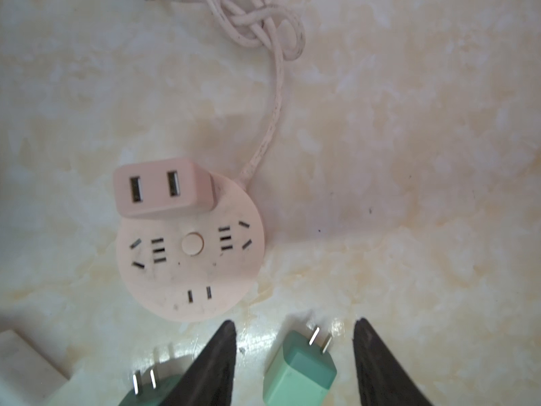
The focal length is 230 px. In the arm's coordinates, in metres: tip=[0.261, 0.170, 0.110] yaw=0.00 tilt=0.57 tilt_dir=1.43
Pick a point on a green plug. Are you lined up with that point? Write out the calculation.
Green plug: pixel (298, 373)
Going straight down, the gripper lands at: (284, 280)
Error right in the picture ≈ 0.010 m
Error up in the picture ≈ -0.058 m
Picture right, in the arm's axes = (cos(yaw), sin(yaw)) = (cos(0.00), sin(0.00)) = (1.000, 0.000)
Picture up, in the arm's axes = (-sin(yaw), cos(yaw)) = (0.000, 1.000)
Move = error right × picture right + error up × picture up = 0.010 × (1.000, 0.000) + (-0.058) × (0.000, 1.000) = (0.010, -0.058) m
Target = tip + move = (0.261, 0.170) + (0.010, -0.058) = (0.271, 0.112) m
Length of the move = √(0.010² + (-0.058)²) = 0.059 m
Lined up (within 0.02 m)? 0.059 ≥ 0.02, so no
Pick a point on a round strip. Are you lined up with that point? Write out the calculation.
Round strip: pixel (188, 253)
Going straight down, the gripper lands at: (284, 280)
Error right in the picture ≈ -0.069 m
Error up in the picture ≈ 0.025 m
Picture right, in the arm's axes = (cos(yaw), sin(yaw)) = (cos(0.00), sin(0.00)) = (1.000, 0.000)
Picture up, in the arm's axes = (-sin(yaw), cos(yaw)) = (0.000, 1.000)
Move = error right × picture right + error up × picture up = -0.069 × (1.000, 0.000) + 0.025 × (0.000, 1.000) = (-0.069, 0.025) m
Target = tip + move = (0.261, 0.170) + (-0.069, 0.025) = (0.192, 0.195) m
Length of the move = √((-0.069)² + 0.025²) = 0.073 m
Lined up (within 0.02 m)? 0.073 ≥ 0.02, so no
